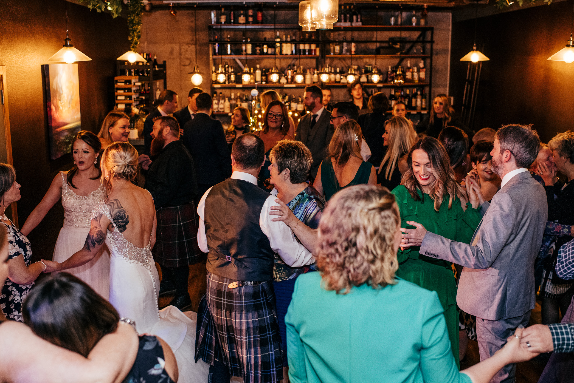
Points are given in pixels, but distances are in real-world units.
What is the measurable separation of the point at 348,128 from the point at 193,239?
1.69m

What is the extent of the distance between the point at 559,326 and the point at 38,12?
4.97 m

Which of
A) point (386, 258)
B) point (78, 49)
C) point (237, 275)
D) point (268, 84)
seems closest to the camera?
point (386, 258)

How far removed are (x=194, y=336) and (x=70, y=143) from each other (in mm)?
3421

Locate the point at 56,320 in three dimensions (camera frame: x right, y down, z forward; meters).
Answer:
(-0.57, 0.32, 1.16)

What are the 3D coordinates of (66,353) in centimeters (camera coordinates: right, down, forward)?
(-54, 40, 115)

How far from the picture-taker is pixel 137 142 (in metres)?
6.19

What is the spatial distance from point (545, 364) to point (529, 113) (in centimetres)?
405

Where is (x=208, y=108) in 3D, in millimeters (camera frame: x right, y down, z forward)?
(-862, -911, 5133)

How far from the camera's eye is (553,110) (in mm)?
5688

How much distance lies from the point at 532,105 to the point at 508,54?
1.03m

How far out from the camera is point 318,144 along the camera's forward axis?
5281 mm

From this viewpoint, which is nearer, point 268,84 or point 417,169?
point 417,169

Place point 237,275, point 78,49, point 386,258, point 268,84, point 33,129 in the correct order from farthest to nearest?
1. point 268,84
2. point 78,49
3. point 33,129
4. point 237,275
5. point 386,258

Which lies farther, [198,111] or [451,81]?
[451,81]

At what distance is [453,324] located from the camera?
8.15ft

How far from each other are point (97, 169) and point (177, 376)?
2444mm

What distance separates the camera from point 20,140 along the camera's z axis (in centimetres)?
413

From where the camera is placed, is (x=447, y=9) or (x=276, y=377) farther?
(x=447, y=9)

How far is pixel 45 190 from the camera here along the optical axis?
4691 mm

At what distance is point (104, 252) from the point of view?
11.2 ft

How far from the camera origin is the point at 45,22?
4.73m

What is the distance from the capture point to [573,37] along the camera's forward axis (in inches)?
208
